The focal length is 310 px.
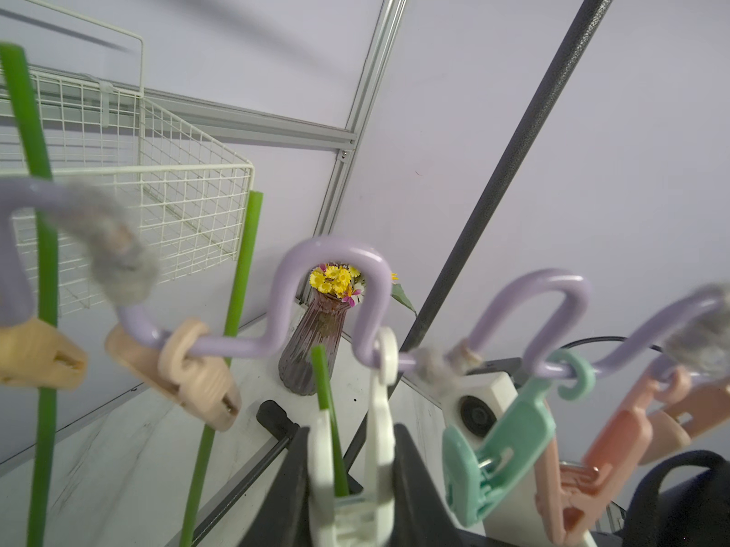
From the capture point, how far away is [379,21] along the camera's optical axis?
1.833 feet

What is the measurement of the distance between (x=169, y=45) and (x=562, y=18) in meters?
0.549

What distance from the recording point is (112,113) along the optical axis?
10.12 inches

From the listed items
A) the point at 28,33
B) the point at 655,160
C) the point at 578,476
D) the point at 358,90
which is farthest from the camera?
the point at 358,90

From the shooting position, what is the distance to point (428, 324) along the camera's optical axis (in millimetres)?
323

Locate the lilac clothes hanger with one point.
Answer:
(336, 245)

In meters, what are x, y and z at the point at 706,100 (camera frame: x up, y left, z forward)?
(0.223, -0.468, 0.435)

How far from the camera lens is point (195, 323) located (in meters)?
0.089

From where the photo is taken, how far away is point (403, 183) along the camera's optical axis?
0.646m

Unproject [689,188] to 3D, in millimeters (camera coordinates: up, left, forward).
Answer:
(117, -474, 465)

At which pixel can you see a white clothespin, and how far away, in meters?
(378,426), 0.074 meters

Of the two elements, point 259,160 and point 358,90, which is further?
point 358,90

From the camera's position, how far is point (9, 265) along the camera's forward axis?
62mm

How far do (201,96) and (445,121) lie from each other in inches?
16.54

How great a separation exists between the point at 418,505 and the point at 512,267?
0.600 meters

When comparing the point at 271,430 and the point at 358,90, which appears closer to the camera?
the point at 271,430

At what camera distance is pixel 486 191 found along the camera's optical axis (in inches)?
10.46

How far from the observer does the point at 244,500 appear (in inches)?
15.75

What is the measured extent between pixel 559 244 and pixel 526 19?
1.133 feet
